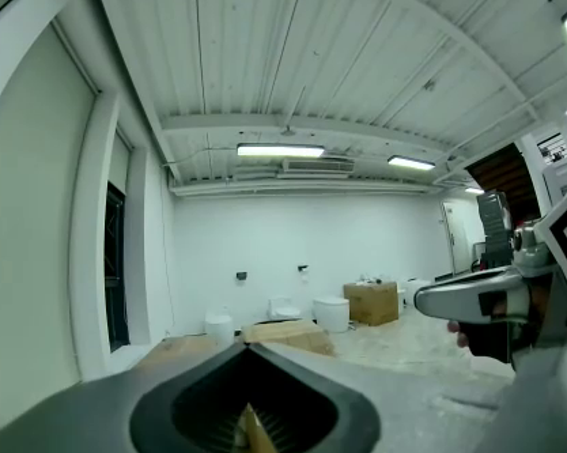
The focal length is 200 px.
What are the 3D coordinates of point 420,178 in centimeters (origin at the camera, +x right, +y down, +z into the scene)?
(303.6, -105.3, 427.5)

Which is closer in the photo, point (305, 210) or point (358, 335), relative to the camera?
point (358, 335)

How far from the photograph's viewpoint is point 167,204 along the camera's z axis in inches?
99.66

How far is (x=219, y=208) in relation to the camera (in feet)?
10.476

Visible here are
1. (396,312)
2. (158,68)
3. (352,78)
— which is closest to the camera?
(158,68)

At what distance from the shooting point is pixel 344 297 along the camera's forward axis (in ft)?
11.212

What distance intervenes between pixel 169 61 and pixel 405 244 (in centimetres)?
474.8

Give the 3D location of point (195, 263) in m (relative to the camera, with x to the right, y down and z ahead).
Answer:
(-1.320, 0.554, 2.865)

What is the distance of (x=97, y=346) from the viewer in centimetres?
72.0

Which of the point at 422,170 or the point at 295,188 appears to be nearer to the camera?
the point at 295,188

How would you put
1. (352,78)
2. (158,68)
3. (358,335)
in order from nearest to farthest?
1. (158,68)
2. (352,78)
3. (358,335)

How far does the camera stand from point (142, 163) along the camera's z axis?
1.754 metres

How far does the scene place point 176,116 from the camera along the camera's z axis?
73.51 inches

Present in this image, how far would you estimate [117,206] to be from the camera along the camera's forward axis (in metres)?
1.539

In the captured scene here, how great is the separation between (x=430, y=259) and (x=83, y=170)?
225.44 inches

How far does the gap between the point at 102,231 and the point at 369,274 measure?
392.5 cm

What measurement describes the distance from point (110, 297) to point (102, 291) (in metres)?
0.737

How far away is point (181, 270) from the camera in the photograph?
109.09 inches

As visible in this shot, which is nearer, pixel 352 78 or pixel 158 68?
pixel 158 68

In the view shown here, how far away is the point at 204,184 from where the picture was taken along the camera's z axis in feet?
9.329

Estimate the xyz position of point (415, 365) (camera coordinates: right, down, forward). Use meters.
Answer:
(1.248, 1.201, 1.541)

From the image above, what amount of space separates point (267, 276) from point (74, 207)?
8.859 feet

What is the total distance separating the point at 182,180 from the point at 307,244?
2.309m
